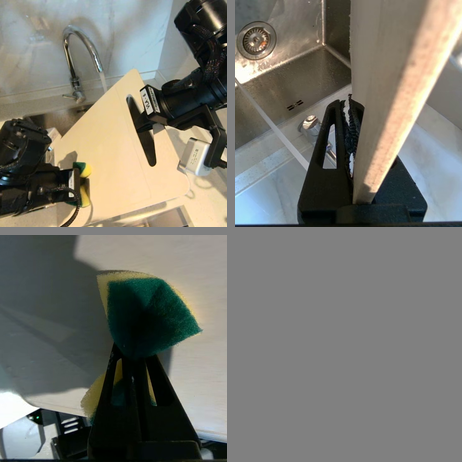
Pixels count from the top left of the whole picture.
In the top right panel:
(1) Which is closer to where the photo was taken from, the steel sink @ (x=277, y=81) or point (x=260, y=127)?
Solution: point (x=260, y=127)
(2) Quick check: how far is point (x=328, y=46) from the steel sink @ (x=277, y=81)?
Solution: 0.230m
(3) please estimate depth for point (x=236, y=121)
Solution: 0.537m
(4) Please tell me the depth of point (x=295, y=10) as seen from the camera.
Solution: 0.581m
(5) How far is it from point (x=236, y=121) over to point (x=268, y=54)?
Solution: 0.232m
